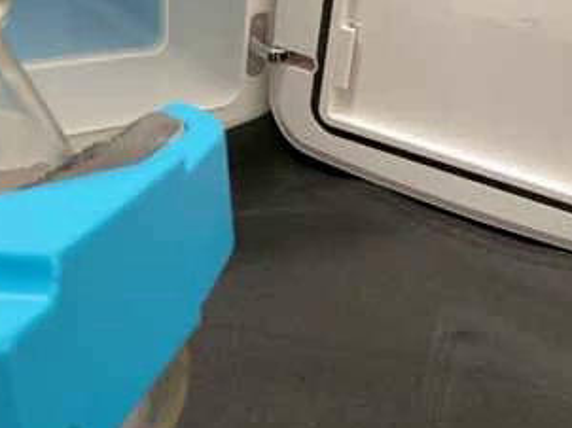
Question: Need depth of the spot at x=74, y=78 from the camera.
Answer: Approx. 47.8 centimetres.

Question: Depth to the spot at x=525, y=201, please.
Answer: Approx. 42.3 centimetres.

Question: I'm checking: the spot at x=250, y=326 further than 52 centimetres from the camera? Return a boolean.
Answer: False

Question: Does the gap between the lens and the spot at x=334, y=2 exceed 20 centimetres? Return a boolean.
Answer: True

